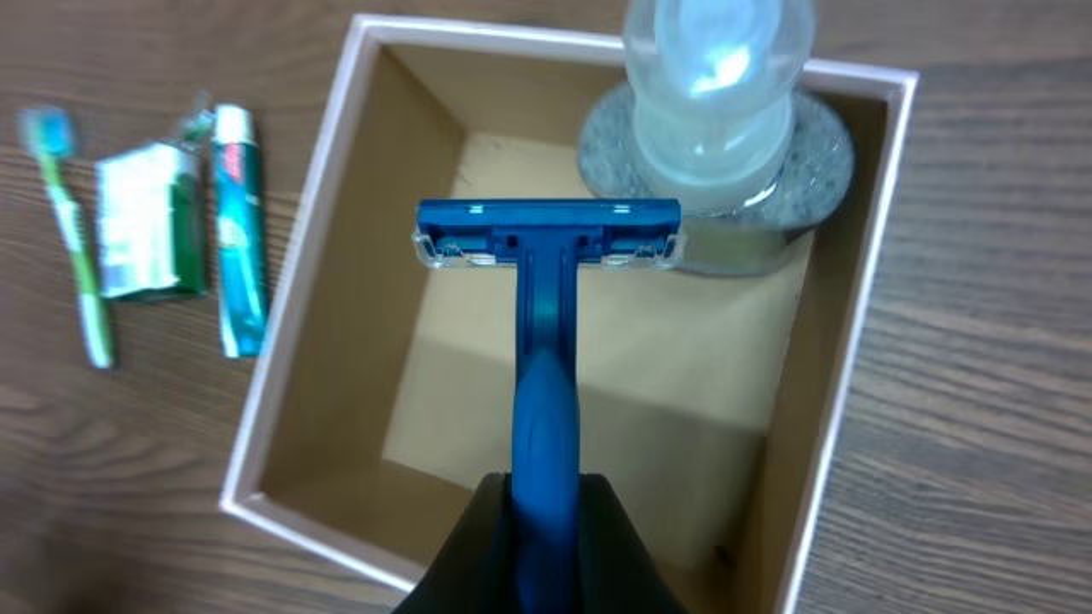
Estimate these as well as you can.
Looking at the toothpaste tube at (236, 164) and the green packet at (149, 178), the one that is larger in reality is the toothpaste tube.
